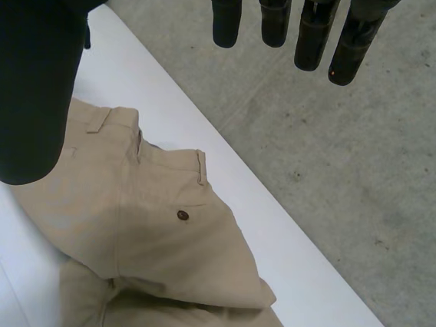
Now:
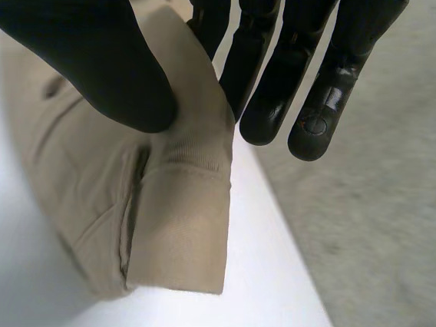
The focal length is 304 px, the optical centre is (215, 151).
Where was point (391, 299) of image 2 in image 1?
[358, 204]
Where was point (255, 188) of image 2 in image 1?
[209, 144]
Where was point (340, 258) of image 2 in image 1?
[305, 183]
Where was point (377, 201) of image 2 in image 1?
[322, 119]
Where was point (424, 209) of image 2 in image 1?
[364, 113]
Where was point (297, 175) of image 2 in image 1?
[246, 120]
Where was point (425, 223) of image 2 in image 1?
[368, 125]
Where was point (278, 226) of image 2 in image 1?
[240, 172]
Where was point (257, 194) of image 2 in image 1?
[212, 149]
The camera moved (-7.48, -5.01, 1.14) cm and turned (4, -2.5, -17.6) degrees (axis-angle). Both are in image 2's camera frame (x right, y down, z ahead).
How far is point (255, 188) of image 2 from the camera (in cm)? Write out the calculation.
In image 1: (209, 144)
Lens distortion: small
Without the rotation = (209, 144) rotated by (-4, 2.5, 17.6) degrees = (221, 165)
Parallax in x = 221 - 255 = -34 px
Pixels from centre = 221 - 215 = 6 px
Depth = (focal length * move right - pixels from centre * move ahead) / parallax = (304 * (-7.48) - 6 * 1.14) / (-34) = (-2273.92 - 6.84) / (-34) = -2280.76 / (-34) = 67.1 cm
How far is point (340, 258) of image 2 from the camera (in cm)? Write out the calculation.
In image 1: (305, 183)
Lens distortion: small
Without the rotation = (305, 183) rotated by (-4, 2.5, 17.6) degrees = (303, 233)
Parallax in x = 303 - 340 = -37 px
Pixels from centre = 303 - 215 = 88 px
Depth = (focal length * move right - pixels from centre * move ahead) / parallax = (304 * (-7.48) - 88 * 1.14) / (-37) = (-2273.92 - 100.32) / (-37) = -2374.24 / (-37) = 64.2 cm
